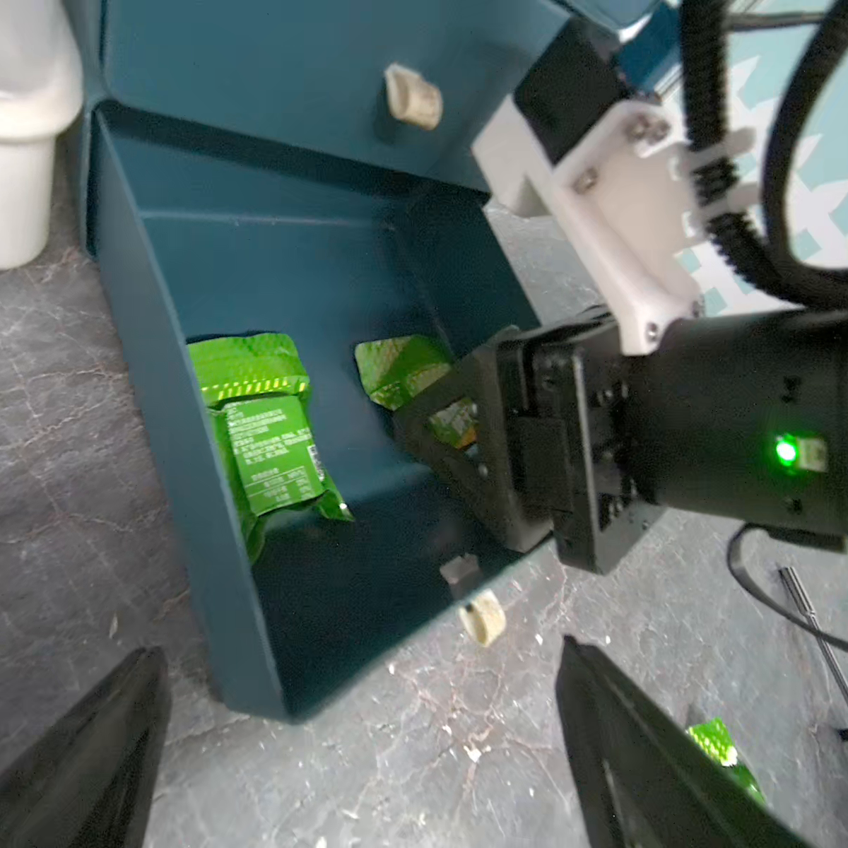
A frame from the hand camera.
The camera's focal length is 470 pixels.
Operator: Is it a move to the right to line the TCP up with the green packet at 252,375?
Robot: No
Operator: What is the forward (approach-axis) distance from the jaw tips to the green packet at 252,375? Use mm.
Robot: 117 mm
